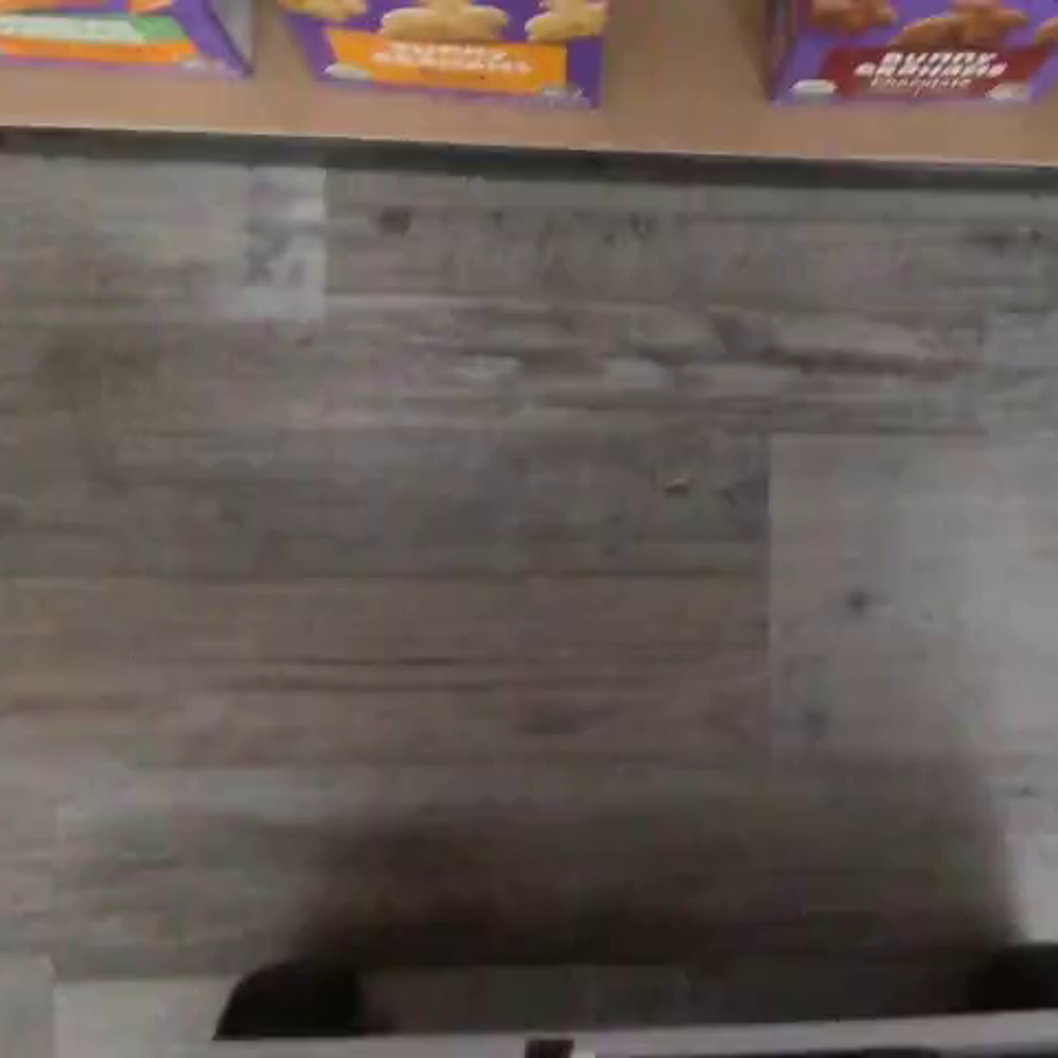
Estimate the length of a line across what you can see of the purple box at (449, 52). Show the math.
Real size ≈ 13.7 cm
Endpoints: (307, 52), (602, 52)
Size in the image = 602 - 307 = 295 px
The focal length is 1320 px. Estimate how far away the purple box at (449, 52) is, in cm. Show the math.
Distance from the camera = focal length · real size / size in the image = 1320 · 13.7 / 295 = 61.3 cm
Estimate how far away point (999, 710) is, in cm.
76.7
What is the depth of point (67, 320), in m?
0.719
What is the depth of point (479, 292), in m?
0.741
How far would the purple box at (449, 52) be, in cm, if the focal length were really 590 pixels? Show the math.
Distance from the camera = focal length · real size / size in the image = 590 · 13.7 / 295 = 27.4 cm
